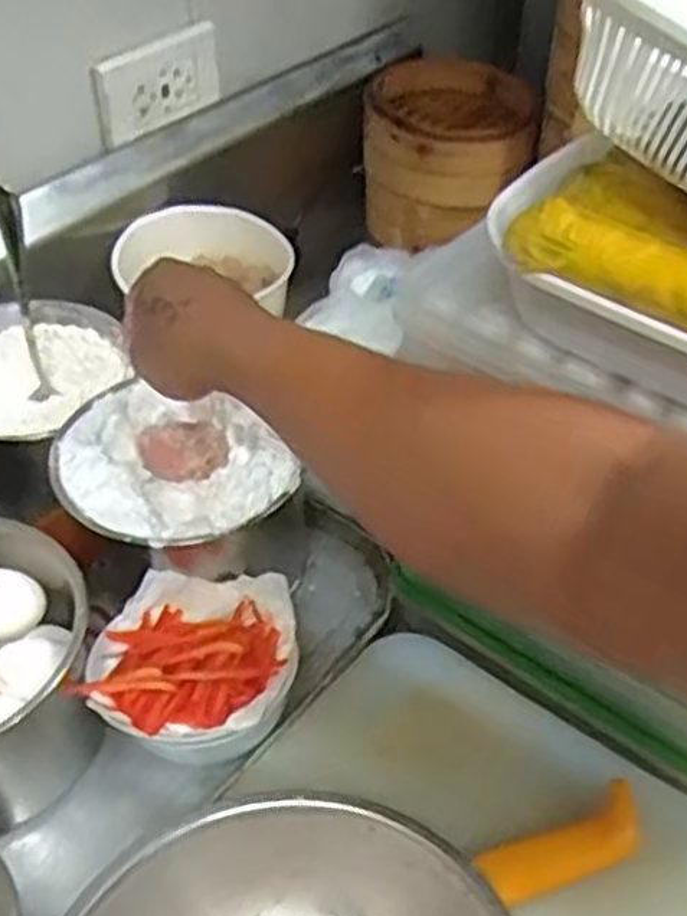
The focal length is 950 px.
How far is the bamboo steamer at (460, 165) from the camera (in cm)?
91.0
